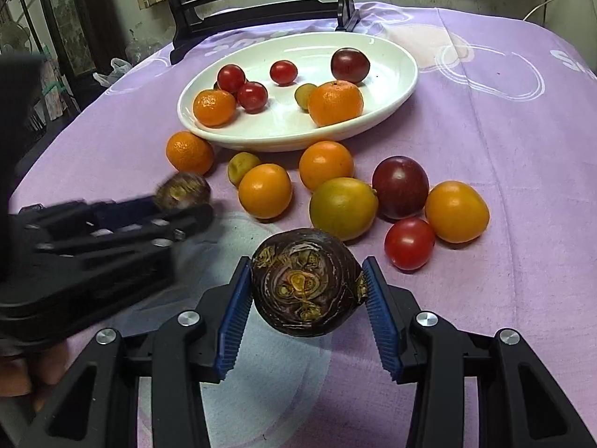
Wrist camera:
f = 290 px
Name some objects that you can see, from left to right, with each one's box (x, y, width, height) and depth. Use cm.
white plastic bag: [93, 58, 40, 30]; 97.4 cm
white oval plate: [177, 32, 241, 120]; 26.0 cm
red cherry tomato: [217, 64, 29, 30]; 26.9 cm
small green fruit: [227, 152, 34, 35]; 20.7 cm
red cherry tomato: [237, 82, 31, 32]; 26.8 cm
red cherry tomato: [270, 60, 28, 25]; 30.2 cm
small green fruit: [295, 83, 22, 28]; 25.5 cm
red cherry tomato: [384, 217, 51, 54]; 14.7 cm

